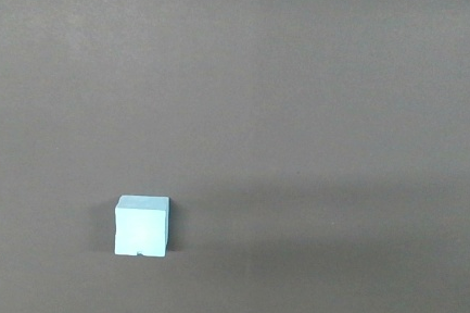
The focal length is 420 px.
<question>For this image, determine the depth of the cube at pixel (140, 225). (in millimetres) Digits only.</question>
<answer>492</answer>
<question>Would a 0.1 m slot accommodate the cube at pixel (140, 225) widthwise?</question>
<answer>yes</answer>
